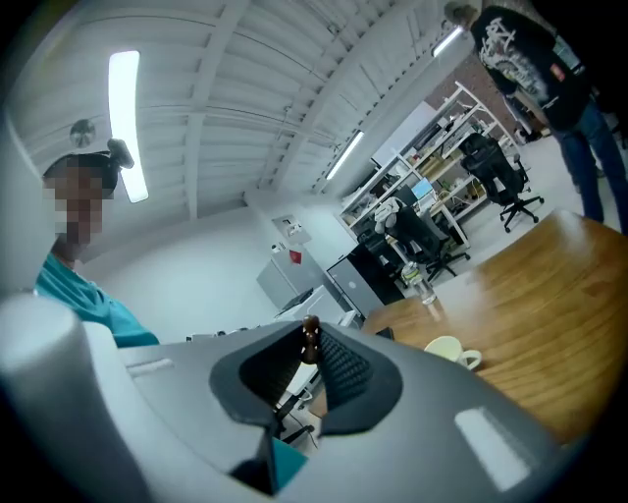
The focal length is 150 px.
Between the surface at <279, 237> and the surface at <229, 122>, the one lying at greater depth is the surface at <279, 237>.
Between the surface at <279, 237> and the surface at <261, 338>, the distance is 2.62 metres.
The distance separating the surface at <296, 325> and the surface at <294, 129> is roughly 2.80 metres.
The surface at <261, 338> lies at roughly 0.07 metres from the camera.
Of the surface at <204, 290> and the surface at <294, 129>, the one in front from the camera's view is the surface at <204, 290>.
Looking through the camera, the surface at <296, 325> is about 0.10 metres away.
